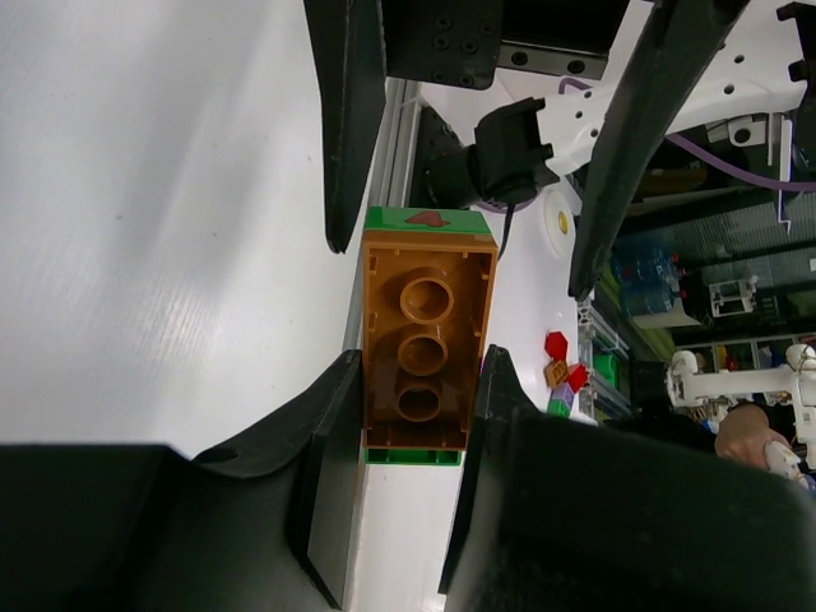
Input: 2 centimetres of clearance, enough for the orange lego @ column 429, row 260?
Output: no
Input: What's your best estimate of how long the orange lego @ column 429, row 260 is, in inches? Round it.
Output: Probably 3 inches.
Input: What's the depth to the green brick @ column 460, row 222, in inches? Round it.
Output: 5 inches, roughly.
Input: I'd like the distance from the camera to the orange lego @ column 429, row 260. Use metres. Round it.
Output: Its depth is about 0.12 metres.
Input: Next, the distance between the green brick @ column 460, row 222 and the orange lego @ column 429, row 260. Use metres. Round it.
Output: About 0.02 metres, straight-line.
